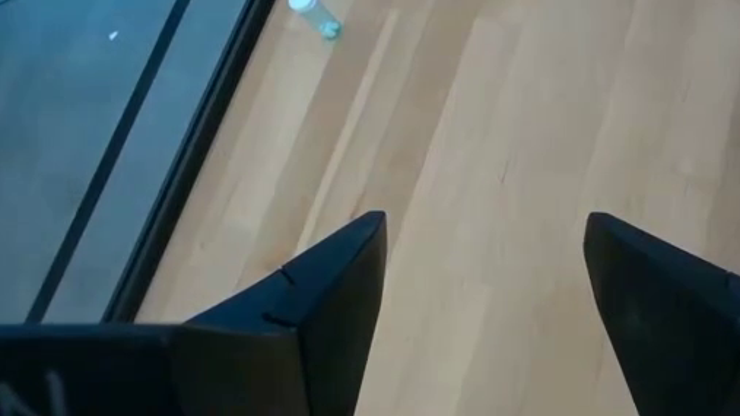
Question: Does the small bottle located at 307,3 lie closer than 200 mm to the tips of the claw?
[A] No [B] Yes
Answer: A

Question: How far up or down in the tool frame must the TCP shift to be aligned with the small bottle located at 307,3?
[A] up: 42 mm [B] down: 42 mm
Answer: A

